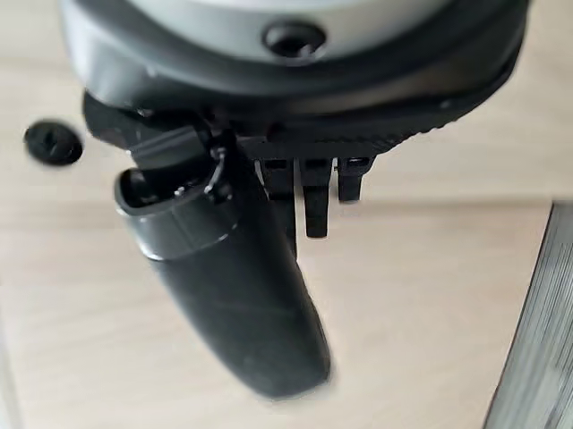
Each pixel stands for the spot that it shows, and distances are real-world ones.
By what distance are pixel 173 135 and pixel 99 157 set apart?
0.488 ft

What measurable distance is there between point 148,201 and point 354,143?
0.195ft

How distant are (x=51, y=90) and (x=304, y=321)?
0.188m

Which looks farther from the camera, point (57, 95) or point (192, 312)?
point (57, 95)

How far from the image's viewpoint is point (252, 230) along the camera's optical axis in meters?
0.065

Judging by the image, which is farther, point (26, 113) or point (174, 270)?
point (26, 113)

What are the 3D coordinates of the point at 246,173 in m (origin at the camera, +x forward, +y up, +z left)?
(0.065, 0.012, 0.009)

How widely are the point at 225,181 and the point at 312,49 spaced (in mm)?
30

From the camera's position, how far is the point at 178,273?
6.3 cm

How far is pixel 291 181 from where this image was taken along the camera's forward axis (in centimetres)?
13.5

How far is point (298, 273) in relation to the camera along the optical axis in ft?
0.255

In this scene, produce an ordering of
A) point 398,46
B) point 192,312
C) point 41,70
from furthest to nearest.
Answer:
point 41,70 > point 192,312 > point 398,46

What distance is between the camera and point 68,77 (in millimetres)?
155

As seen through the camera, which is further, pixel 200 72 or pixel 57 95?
pixel 57 95

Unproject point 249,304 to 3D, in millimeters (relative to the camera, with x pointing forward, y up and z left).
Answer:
(68, -20, 9)

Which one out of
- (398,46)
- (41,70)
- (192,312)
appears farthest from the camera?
(41,70)

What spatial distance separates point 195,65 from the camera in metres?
0.046

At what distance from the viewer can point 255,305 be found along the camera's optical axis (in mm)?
68

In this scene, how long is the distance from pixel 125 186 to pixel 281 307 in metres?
0.047

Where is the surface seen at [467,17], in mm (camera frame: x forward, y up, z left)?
(43, 32, -28)

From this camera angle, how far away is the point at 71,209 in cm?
17.3

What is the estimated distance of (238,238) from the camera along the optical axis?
62 mm

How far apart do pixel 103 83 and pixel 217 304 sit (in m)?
0.051
